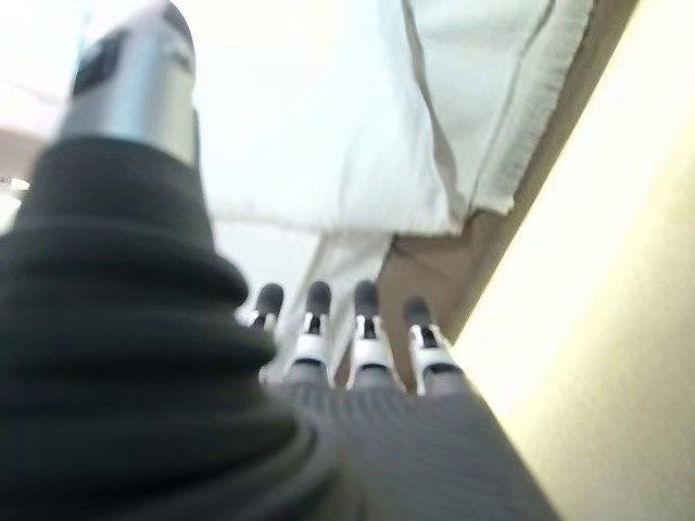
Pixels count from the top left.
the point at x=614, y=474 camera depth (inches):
20
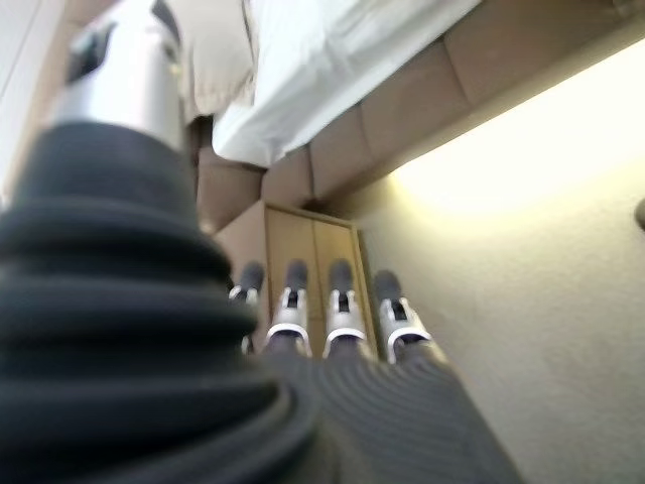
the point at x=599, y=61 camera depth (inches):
19
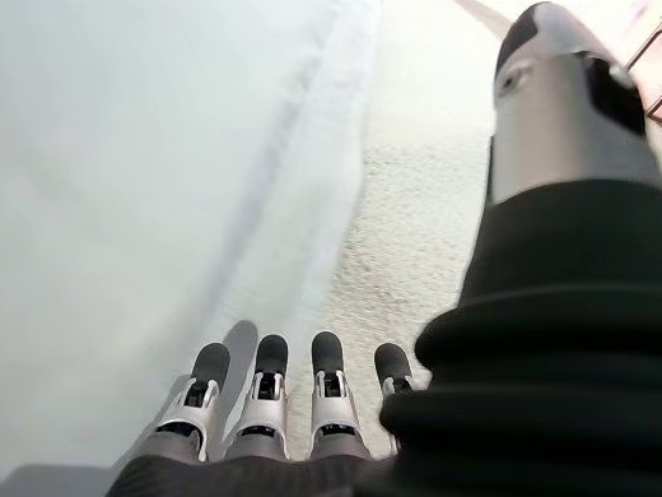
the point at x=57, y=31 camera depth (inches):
7
